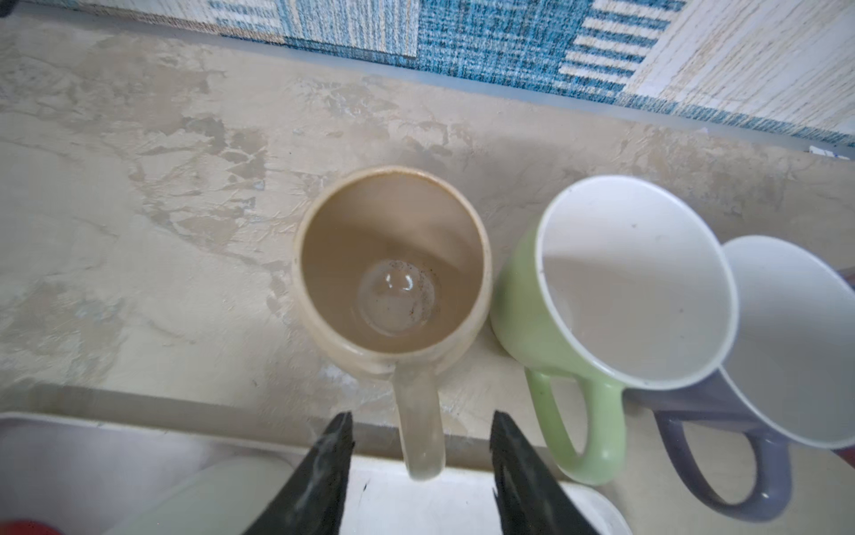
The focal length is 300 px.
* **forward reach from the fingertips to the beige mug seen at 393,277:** 13 cm.
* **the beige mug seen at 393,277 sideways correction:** 2 cm to the left.
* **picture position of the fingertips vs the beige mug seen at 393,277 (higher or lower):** Lower.
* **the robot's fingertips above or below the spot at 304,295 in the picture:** Below.
